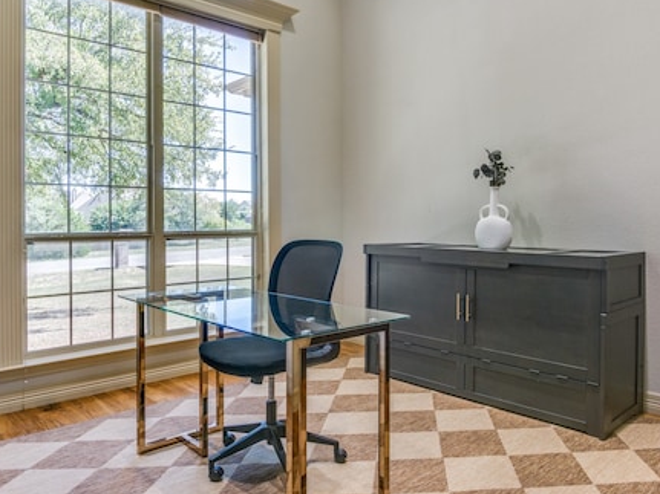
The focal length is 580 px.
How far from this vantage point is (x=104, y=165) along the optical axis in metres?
3.55

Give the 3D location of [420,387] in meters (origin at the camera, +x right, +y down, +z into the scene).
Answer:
(0.56, 0.87, 3.63)

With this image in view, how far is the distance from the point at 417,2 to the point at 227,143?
1.76 meters

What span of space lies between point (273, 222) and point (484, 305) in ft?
5.81

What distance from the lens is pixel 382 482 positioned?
7.00 feet

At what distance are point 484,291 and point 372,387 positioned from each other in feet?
3.00

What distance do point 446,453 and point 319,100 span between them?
3.02 m

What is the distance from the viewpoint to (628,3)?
3250 mm

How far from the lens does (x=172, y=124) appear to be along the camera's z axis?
3848 mm

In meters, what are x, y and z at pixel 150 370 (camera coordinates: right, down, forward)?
(-1.17, 0.81, 3.77)

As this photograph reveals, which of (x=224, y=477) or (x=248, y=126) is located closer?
(x=224, y=477)

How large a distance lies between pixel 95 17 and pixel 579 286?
3.17 meters

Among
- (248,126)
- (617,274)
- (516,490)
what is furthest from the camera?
(248,126)

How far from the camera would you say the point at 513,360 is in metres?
3.20

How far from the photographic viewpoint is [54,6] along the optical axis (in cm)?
331

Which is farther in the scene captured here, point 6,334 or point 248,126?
point 248,126

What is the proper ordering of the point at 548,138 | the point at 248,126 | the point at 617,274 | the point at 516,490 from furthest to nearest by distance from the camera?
the point at 248,126
the point at 548,138
the point at 617,274
the point at 516,490

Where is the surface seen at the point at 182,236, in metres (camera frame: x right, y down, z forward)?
(-1.00, -0.07, 3.92)

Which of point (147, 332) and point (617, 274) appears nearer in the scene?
point (617, 274)

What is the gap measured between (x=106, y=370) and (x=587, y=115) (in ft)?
10.8

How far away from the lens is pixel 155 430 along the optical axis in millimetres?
2932

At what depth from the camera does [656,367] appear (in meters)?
3.24

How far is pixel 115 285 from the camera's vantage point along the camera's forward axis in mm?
3627
